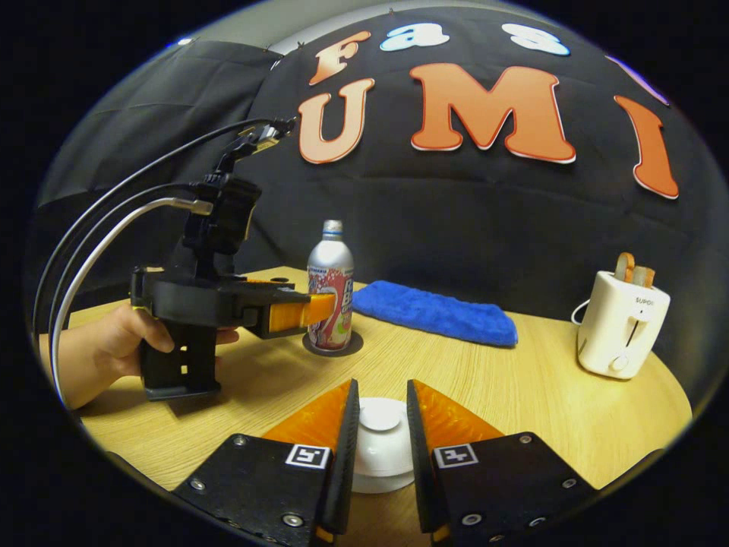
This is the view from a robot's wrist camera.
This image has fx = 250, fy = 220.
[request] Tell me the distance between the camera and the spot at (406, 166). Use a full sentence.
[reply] The spot at (406, 166) has a depth from the camera of 552 millimetres.
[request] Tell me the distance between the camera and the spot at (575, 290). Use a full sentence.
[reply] The spot at (575, 290) has a depth from the camera of 391 millimetres.
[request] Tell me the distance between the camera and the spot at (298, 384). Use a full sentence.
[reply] The spot at (298, 384) has a depth from the camera of 265 millimetres.
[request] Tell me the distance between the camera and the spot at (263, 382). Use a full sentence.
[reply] The spot at (263, 382) has a depth from the camera of 259 millimetres.
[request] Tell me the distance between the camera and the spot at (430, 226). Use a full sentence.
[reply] The spot at (430, 226) has a depth from the camera of 563 millimetres.
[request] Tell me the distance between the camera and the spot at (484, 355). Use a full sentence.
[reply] The spot at (484, 355) has a depth from the camera of 346 millimetres.
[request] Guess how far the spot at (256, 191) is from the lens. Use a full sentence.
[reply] Seen from the camera, the spot at (256, 191) lies at a depth of 201 millimetres.
